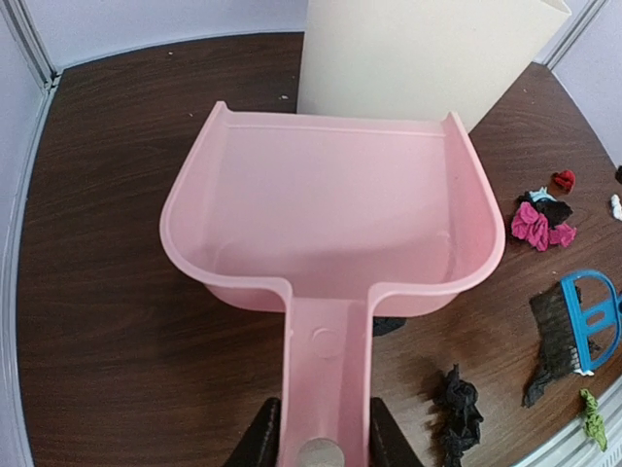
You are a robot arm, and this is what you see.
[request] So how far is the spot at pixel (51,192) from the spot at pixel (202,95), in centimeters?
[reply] 23.8 cm
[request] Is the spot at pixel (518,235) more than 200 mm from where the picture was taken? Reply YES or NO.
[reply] YES
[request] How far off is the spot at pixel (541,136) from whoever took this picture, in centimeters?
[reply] 49.8 cm
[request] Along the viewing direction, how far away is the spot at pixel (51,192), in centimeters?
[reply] 30.8 cm
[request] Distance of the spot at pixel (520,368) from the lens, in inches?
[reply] 12.5 in
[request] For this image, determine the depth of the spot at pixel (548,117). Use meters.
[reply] 0.536 m
